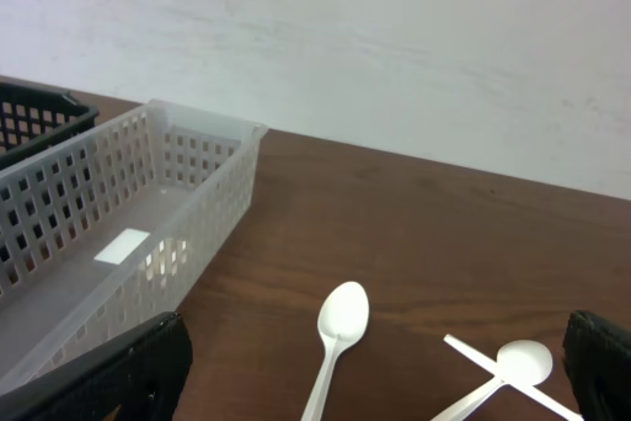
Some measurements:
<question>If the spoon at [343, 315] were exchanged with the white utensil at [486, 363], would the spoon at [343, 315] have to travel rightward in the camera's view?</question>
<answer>yes</answer>
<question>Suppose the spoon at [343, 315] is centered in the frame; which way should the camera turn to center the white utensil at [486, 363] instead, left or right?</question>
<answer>right</answer>
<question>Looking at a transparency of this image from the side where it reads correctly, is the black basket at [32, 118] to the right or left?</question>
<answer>left</answer>
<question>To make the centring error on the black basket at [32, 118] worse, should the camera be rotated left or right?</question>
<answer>right</answer>
